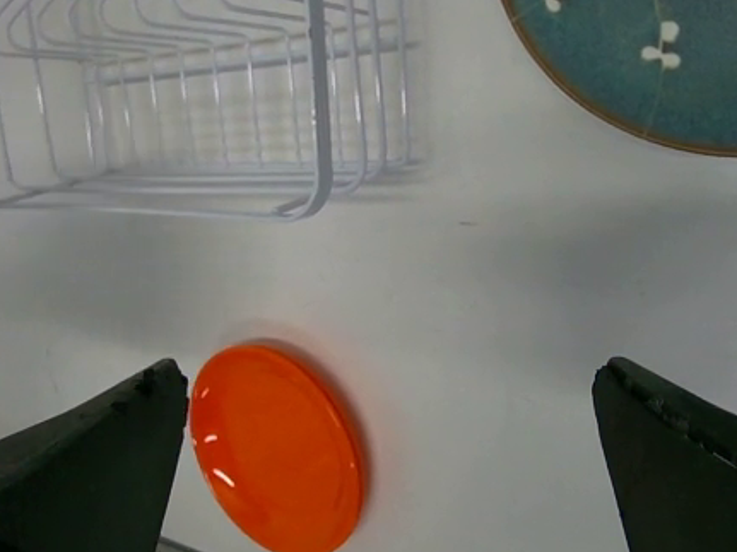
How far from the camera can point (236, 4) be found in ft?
1.352

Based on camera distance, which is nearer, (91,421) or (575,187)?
(91,421)

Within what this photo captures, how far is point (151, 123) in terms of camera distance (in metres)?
0.477

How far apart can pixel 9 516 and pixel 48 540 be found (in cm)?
1.1

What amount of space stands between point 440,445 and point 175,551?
0.995 ft

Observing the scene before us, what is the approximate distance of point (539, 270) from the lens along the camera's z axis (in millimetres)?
336

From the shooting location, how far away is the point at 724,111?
0.802ft

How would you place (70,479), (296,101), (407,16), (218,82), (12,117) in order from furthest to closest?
(12,117) > (218,82) > (296,101) > (407,16) > (70,479)

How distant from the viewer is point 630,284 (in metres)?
0.312

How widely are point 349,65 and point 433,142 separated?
67mm

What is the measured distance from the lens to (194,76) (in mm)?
444

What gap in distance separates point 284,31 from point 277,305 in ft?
0.560

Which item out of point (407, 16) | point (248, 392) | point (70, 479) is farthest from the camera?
point (248, 392)

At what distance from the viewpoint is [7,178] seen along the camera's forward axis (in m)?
0.591

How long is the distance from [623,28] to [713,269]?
0.112 meters

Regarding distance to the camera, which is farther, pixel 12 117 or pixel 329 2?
pixel 12 117

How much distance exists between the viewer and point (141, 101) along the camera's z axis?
1.572 ft

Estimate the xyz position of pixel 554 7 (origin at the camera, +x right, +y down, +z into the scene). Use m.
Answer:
(0.077, -0.111, 0.273)

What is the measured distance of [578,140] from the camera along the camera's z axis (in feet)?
1.022

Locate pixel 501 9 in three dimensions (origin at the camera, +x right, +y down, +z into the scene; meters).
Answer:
(0.064, -0.129, 0.319)

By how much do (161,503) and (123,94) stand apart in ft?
1.366

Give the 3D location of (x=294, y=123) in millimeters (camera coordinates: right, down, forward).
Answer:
(-44, -91, 404)

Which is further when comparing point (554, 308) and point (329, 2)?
point (329, 2)
